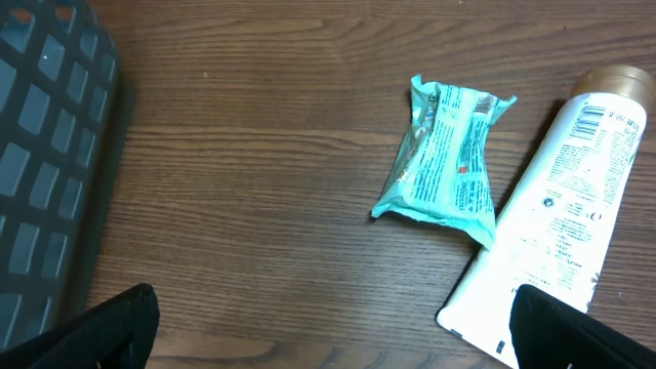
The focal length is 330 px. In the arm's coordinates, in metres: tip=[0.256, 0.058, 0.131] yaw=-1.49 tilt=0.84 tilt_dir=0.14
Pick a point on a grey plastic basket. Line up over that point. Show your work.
Grey plastic basket: pixel (59, 85)
Going straight down, the gripper lands at: (340, 312)
Gap right in the image ≈ -0.166 m
Gap up in the image ≈ 0.125 m
Image right, in the arm's axes = (cos(yaw), sin(yaw)) = (cos(-1.49), sin(-1.49)) = (0.081, -0.997)
Image up, in the arm's axes = (-sin(yaw), cos(yaw)) = (0.997, 0.081)
Move = gap right · image right + gap up · image up = -0.166 · (0.081, -0.997) + 0.125 · (0.997, 0.081) = (0.111, 0.176) m
New position = tip + move = (0.256, 0.058) + (0.111, 0.176) = (0.367, 0.234) m
Distance to move = √(0.111² + 0.176²) = 0.208 m
Lined up before the move (within 0.02 m)? 0.208 ≥ 0.02, so no
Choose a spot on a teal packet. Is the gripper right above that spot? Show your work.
Teal packet: pixel (436, 191)
Going straight down, the gripper lands at: (340, 312)
Gap right in the image ≈ 0.064 m
Gap up in the image ≈ 0.075 m
Image right, in the arm's axes = (cos(yaw), sin(yaw)) = (cos(-1.49), sin(-1.49)) = (0.081, -0.997)
Image up, in the arm's axes = (-sin(yaw), cos(yaw)) = (0.997, 0.081)
Move = gap right · image right + gap up · image up = 0.064 · (0.081, -0.997) + 0.075 · (0.997, 0.081) = (0.080, -0.058) m
New position = tip + move = (0.256, 0.058) + (0.080, -0.058) = (0.336, 0.000) m
Distance to move = √(0.080² + (-0.058)²) = 0.099 m
Lined up (within 0.02 m)? 0.099 ≥ 0.02, so no
